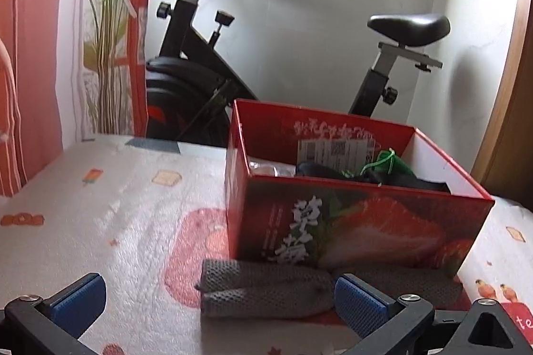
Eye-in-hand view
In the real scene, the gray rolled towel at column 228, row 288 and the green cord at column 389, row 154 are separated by 30.6 cm, point to point.
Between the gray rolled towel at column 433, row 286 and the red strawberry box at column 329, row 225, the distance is 15.1 cm.
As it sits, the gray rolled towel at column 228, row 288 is 3.9 cm tall.
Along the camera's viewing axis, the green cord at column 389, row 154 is 46.4 cm out.
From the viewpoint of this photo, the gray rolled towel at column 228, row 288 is 32.9 cm away.
